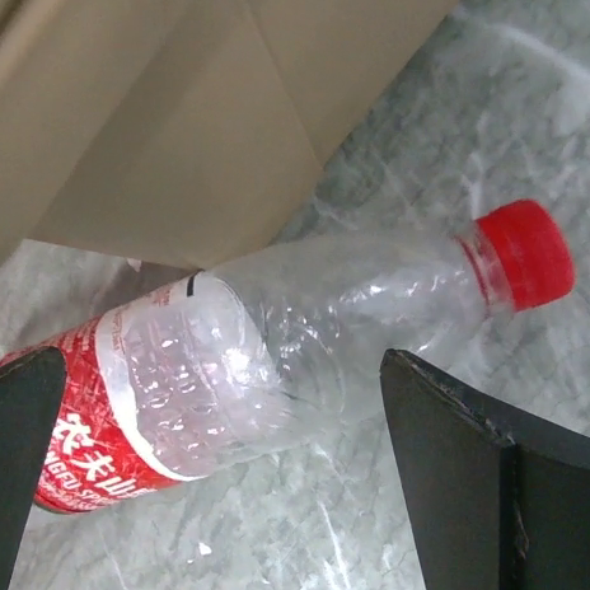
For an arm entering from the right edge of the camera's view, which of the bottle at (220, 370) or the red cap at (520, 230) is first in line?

the red cap

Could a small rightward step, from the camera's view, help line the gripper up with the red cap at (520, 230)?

yes

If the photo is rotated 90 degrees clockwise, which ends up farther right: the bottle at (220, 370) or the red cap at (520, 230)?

the red cap

